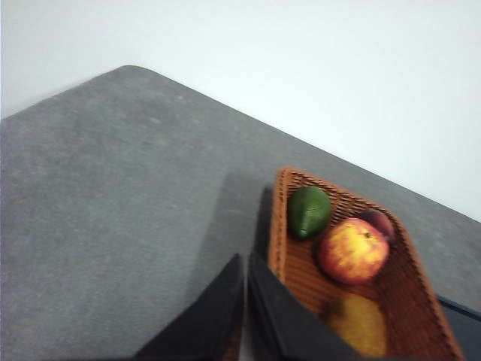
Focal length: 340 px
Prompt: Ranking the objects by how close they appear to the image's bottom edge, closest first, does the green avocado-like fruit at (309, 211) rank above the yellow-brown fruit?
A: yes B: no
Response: B

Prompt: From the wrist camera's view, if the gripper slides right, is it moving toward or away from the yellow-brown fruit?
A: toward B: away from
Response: A

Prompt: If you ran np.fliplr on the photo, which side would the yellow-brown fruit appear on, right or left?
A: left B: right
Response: A

